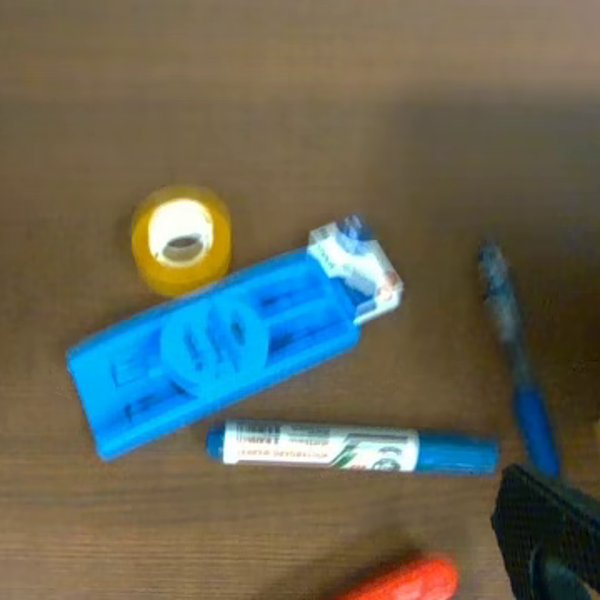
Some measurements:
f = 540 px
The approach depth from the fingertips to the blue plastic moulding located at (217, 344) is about 16.3cm.
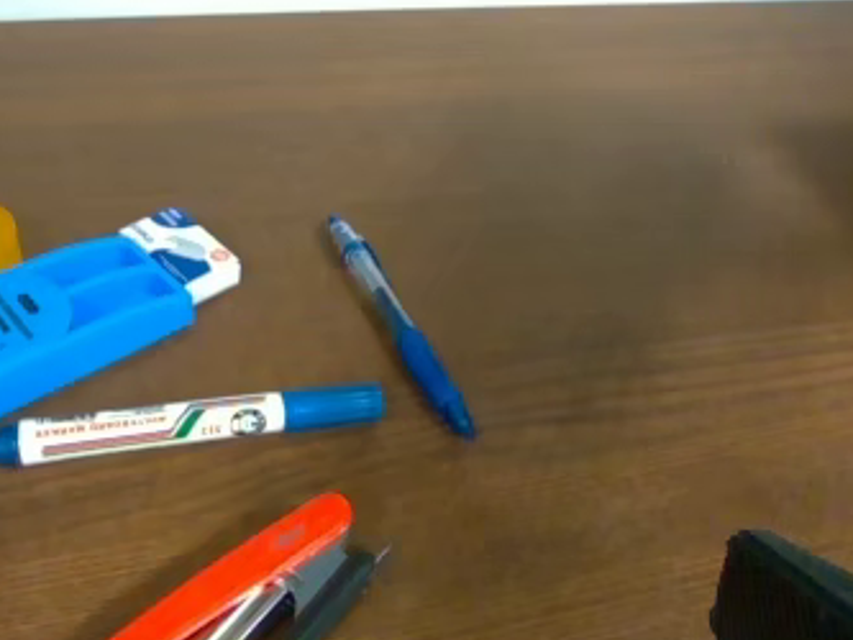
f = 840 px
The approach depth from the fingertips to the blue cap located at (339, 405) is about 18.9cm.
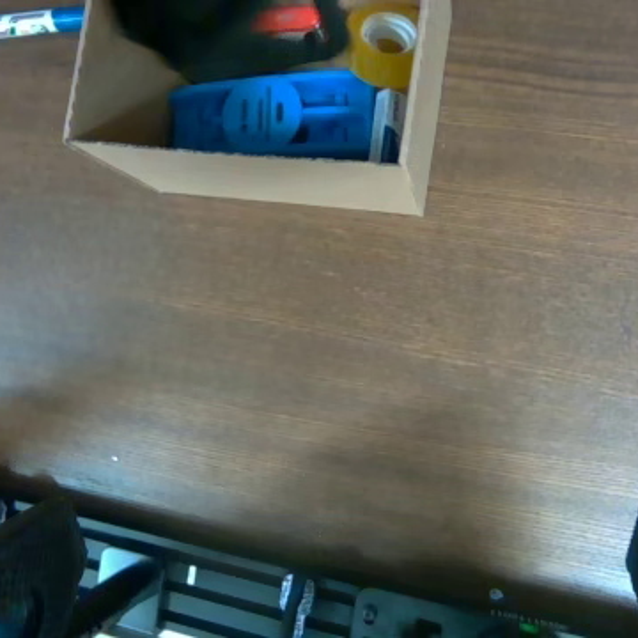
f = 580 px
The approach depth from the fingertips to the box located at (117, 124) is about 30.2cm.
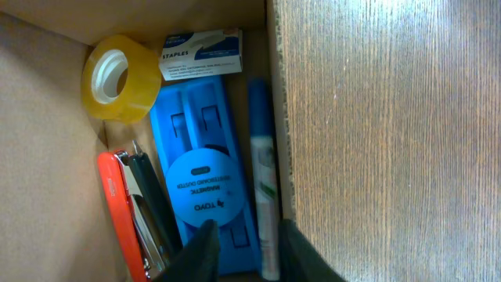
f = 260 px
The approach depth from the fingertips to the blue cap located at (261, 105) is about 8.2cm.
